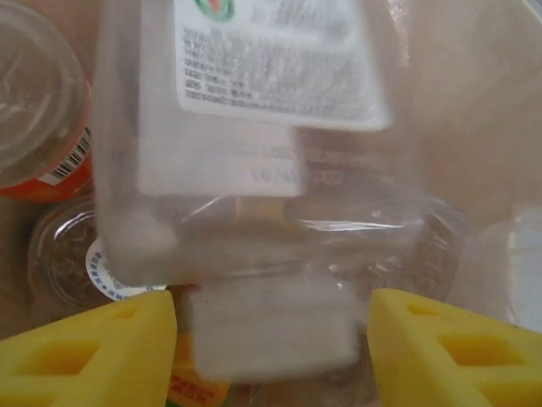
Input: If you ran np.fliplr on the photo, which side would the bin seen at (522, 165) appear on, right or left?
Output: left
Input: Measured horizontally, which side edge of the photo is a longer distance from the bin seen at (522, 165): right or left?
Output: left
